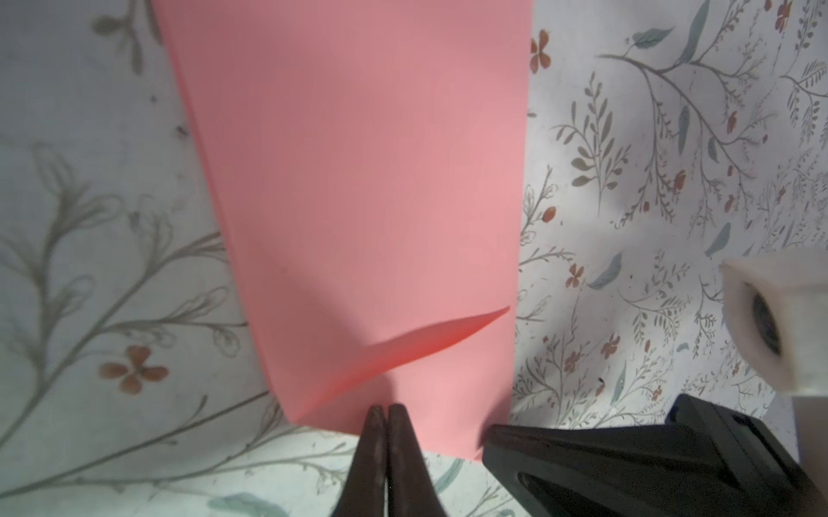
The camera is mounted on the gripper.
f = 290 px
The forward distance from the fingertips along the gripper's pointing direction to the pink paper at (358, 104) is 25 mm.
Measured sideways from the fingers, the position of the pink paper is 7 mm to the left.
